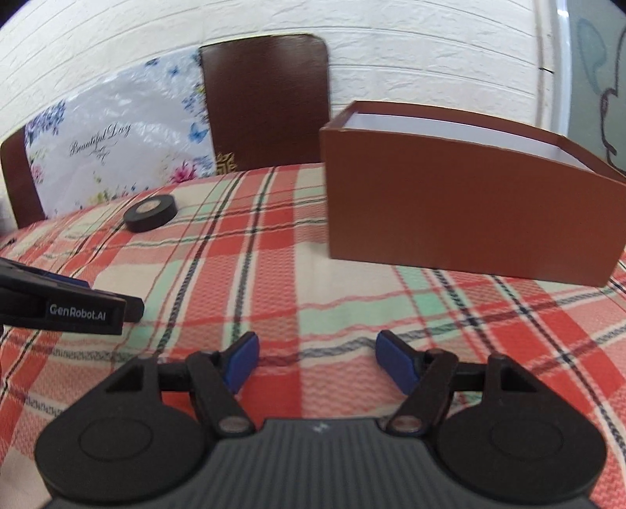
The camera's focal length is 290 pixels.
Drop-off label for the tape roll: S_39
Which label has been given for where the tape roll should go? S_39
Find the distance between the floral plastic sheet located at (114, 149) and the camera. Roughly is fine. 40 centimeters
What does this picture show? A black gripper with blue tips reaches over a table with a plaid cloth, where a roll of black tape and a brown open-topped box sit in front of a white brick-pattern wall.
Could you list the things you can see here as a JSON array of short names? ["brown open-topped box", "black tape roll", "plaid tablecloth", "floral plastic sheet", "brown chair backs", "white brick-pattern wall", "black gripper with blue tips", "black device with white lettering"]
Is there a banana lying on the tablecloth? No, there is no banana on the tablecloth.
